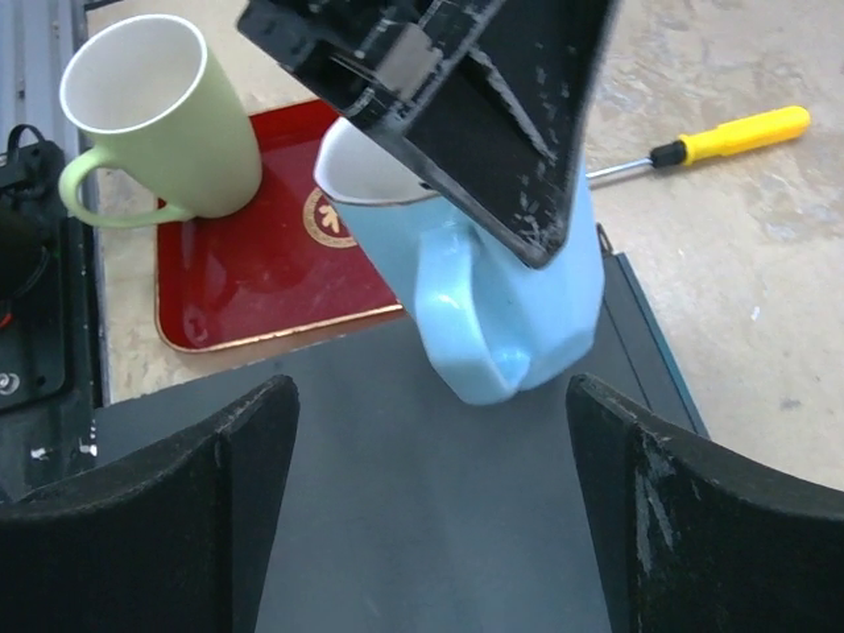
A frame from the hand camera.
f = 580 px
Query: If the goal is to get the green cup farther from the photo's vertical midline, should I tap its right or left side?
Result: Right
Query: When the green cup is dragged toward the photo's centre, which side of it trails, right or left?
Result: Left
